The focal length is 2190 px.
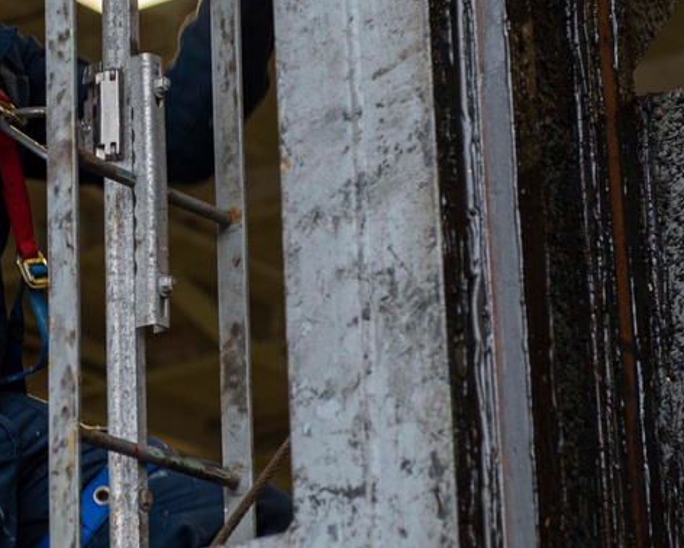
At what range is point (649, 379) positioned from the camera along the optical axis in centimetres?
294

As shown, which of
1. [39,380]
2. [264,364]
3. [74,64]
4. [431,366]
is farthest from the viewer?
[264,364]

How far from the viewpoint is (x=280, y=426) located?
16.7 m

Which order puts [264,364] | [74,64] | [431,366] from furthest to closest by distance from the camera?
1. [264,364]
2. [74,64]
3. [431,366]

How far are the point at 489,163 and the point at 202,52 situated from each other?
1425 millimetres

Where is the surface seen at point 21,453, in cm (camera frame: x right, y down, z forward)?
(-53, 30, 362)

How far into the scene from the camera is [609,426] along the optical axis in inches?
111

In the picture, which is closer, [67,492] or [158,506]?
[67,492]

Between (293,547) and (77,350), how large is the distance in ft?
1.58

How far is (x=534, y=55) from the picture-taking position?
2.83 meters

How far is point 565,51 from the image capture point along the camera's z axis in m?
2.93

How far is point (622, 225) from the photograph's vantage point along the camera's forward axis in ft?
9.68

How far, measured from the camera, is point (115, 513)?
3.09 meters

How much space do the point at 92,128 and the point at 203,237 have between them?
10.6 meters

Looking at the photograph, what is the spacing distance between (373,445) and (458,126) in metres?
0.41

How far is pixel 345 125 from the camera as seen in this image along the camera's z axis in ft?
9.13

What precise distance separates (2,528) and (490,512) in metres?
1.16

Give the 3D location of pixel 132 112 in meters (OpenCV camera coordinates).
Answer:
(-0.31, -0.24, 3.25)

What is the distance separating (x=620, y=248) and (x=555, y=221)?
170mm

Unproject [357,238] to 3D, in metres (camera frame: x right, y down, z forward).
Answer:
(0.02, -0.04, 2.73)

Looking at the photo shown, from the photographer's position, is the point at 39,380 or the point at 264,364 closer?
the point at 39,380

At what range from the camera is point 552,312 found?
2.75 m

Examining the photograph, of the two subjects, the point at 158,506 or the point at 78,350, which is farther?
the point at 158,506
